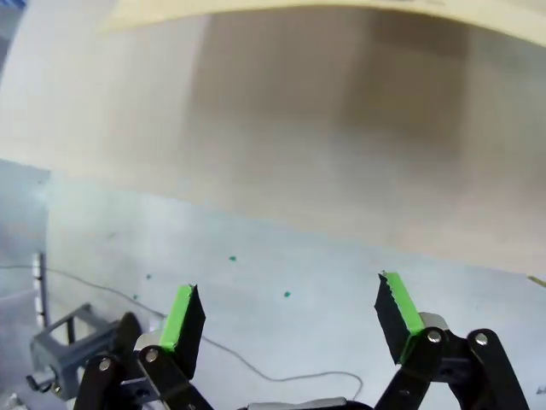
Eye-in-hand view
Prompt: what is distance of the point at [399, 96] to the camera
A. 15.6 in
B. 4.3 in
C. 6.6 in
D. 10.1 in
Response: C.

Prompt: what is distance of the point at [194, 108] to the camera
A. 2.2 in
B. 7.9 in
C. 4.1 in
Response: B.

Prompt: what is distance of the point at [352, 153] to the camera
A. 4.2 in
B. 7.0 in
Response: B.

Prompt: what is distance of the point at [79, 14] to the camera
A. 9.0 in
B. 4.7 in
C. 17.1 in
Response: A.

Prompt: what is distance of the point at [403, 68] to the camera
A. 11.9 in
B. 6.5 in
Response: B.

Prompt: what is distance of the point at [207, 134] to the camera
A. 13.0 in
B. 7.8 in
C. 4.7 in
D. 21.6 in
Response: B.

